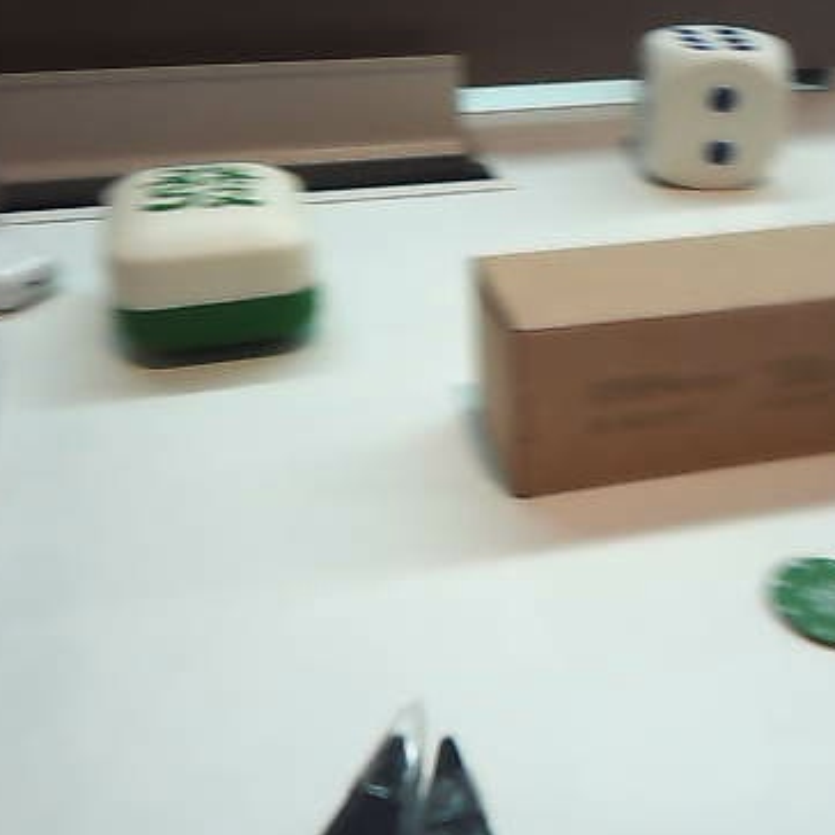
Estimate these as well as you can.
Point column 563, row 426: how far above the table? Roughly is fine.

Its height is 1 in.

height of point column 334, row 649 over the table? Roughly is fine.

It's 0 in up.

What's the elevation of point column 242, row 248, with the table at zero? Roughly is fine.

Its height is 2 in.

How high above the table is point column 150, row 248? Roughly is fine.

Its height is 2 in.

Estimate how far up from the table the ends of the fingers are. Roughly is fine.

The tips are 6 in up.

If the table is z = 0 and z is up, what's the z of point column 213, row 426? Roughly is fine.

It's 0 in up.

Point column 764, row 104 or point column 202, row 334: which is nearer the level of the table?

Point column 202, row 334 is lower.

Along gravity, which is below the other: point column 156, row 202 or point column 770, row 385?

It's point column 770, row 385.

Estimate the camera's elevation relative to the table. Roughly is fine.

It's 9 in up.

